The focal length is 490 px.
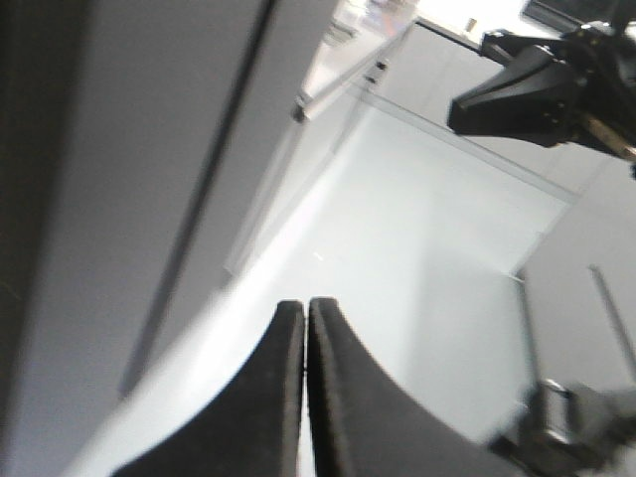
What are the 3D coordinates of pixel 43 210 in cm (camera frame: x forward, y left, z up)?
(48.6, 25.9, 0.8)

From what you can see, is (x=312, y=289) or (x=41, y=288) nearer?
(x=41, y=288)

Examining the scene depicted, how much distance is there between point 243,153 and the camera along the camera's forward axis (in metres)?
1.022

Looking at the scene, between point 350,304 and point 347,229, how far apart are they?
0.490 m

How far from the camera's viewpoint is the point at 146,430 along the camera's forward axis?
4.118ft

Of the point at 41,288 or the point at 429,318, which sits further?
the point at 429,318

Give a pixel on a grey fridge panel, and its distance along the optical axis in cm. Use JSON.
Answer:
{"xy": [120, 198], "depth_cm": 60.1}

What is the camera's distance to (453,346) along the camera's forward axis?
1943mm

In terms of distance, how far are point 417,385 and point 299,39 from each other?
1280 millimetres

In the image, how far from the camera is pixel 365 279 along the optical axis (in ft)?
6.743

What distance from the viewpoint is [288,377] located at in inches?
3.21

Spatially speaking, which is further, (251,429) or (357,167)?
(357,167)

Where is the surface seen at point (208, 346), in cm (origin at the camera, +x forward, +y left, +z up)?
(153.1, 30.4, -40.3)

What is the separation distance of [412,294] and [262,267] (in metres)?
0.669

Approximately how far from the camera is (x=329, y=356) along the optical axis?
0.293 ft

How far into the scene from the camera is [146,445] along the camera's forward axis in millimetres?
1228

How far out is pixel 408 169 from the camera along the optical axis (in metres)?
3.033

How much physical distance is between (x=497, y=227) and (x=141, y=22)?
108.47 inches
